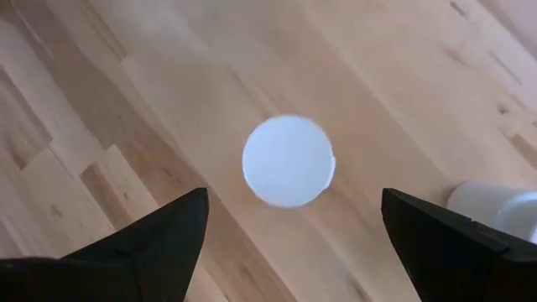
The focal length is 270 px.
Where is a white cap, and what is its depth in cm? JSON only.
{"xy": [288, 158], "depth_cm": 13.1}
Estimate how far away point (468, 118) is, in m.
0.18
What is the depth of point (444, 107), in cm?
18.0
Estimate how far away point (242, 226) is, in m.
0.20
